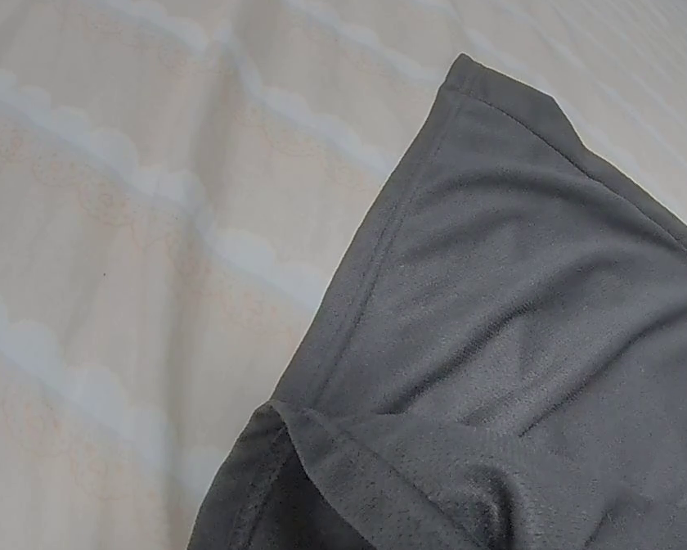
Next: depth of point (x=597, y=12) minus depth of point (x=146, y=294). I need it in cm.
=> 24.8 cm
30 cm — is point (x=443, y=236) closer than that to the camera? Return a boolean.
=> true
What depth does the camera see point (x=574, y=67) at (cm)?
=> 31.9 cm
camera to point (x=200, y=538) longer than camera to point (x=524, y=385)? Return a boolean.
=> false
Depth reading at point (x=192, y=489) (cm)?
=> 13.2 cm
